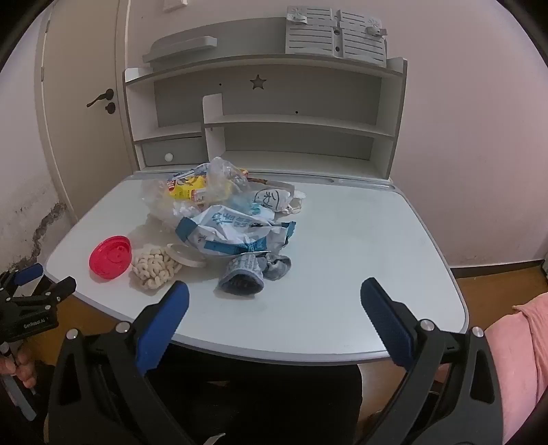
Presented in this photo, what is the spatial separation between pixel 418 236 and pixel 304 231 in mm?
219

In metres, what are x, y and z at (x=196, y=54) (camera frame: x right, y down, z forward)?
(-0.239, -0.517, 0.444)

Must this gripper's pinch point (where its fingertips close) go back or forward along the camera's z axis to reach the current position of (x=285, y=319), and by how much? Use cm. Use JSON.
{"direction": "forward", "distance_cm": 8.6}

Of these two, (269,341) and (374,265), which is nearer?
(269,341)

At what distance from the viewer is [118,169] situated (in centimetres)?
73.9

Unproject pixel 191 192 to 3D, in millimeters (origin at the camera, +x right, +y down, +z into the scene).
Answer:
(-135, -52, 317)

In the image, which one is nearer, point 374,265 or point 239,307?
point 239,307

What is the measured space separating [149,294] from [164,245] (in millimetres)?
93

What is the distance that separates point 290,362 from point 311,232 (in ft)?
0.666

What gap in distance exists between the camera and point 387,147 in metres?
0.470

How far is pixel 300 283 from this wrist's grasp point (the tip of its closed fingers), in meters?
0.135

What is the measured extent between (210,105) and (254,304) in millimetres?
495

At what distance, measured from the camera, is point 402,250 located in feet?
0.977

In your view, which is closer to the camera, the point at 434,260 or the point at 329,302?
the point at 329,302

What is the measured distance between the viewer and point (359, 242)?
1.031 feet

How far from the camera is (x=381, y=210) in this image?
388 mm

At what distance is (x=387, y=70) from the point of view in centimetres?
33.3

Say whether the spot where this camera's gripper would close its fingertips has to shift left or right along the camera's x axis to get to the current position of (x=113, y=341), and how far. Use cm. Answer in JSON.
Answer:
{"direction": "left", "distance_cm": 6.3}

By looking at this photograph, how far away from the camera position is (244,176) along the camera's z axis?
302mm

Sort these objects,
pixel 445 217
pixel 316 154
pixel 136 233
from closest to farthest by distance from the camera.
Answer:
1. pixel 136 233
2. pixel 316 154
3. pixel 445 217

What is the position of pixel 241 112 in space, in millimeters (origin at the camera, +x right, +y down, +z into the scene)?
(-102, -339, 566)

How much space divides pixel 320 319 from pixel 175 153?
1.812 feet

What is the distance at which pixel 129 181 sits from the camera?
488 millimetres

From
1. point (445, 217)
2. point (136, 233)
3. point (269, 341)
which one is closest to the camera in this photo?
point (269, 341)

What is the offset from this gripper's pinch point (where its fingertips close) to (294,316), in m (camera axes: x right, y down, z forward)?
(0.020, 0.066, 0.089)

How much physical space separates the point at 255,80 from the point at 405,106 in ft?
1.611

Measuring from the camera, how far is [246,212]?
323 mm
